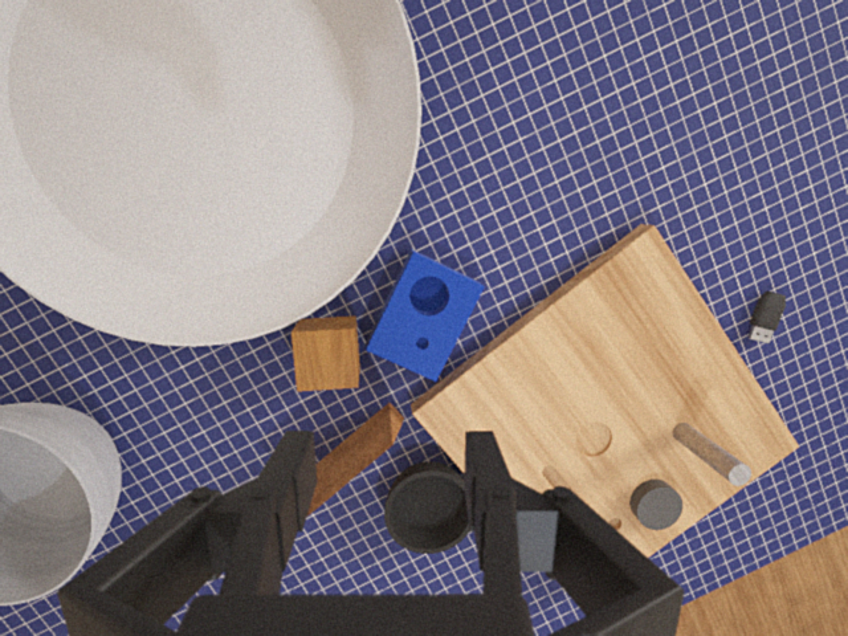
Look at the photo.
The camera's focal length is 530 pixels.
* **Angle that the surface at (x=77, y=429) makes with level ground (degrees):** 81 deg
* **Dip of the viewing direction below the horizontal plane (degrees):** 77 deg
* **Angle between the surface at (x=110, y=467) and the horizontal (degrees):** 78 deg
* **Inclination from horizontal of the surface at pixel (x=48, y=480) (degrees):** 0 deg
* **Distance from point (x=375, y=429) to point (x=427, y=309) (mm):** 80 mm
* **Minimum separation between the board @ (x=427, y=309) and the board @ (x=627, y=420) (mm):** 8 mm
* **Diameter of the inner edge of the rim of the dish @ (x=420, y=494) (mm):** 53 mm
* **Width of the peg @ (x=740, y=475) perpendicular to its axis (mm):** 13 mm
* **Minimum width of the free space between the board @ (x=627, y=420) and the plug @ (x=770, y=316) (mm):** 16 mm
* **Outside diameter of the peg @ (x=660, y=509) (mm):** 31 mm
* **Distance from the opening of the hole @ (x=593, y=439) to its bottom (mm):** 3 mm
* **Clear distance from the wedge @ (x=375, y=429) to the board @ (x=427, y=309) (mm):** 30 mm
